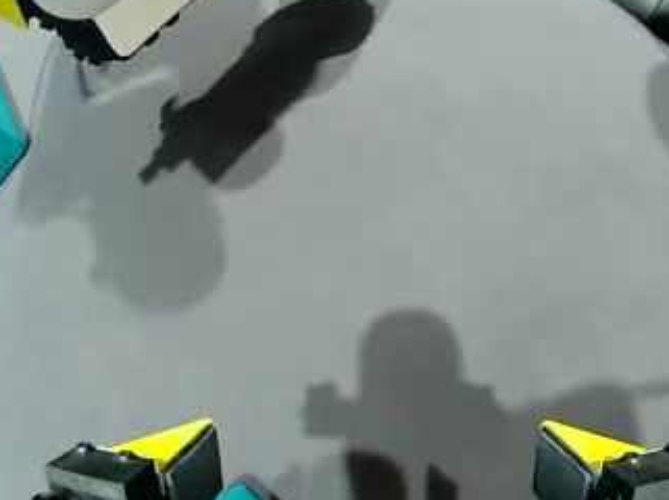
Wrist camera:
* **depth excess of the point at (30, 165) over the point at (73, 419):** 0.086 metres.
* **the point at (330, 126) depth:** 0.360 metres.
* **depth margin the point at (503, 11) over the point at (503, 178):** 0.059 metres.
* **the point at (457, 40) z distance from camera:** 0.380 metres.
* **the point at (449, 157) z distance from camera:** 0.341 metres.
